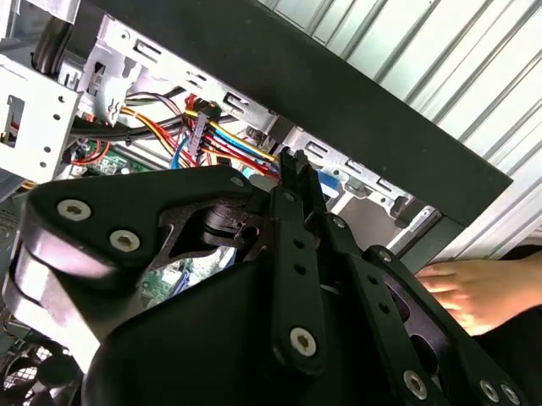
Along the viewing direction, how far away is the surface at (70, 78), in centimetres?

16.5cm

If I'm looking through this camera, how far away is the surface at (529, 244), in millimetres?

451mm

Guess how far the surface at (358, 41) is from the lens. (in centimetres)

30.4cm

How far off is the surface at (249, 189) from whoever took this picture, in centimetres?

11.4cm

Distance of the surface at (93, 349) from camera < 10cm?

yep

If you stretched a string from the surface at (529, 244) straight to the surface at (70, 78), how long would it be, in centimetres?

54.9cm

